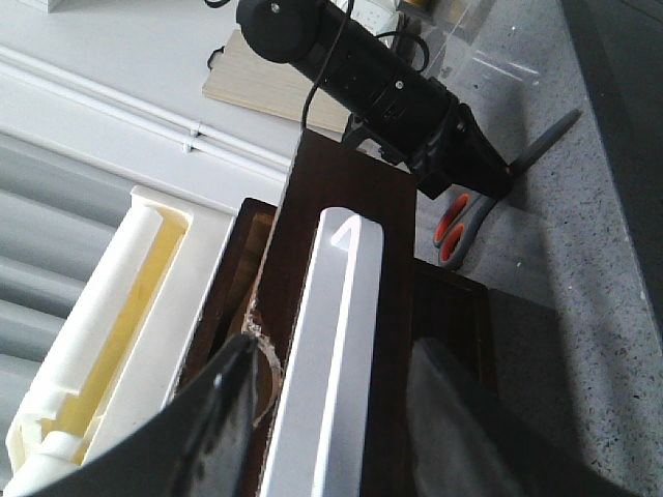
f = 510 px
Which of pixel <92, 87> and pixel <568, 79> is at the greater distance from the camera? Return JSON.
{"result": "pixel <92, 87>"}

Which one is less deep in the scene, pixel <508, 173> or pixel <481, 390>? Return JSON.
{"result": "pixel <481, 390>"}

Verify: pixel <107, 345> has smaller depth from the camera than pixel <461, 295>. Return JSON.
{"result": true}

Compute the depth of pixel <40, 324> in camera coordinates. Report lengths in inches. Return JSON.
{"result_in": 30}

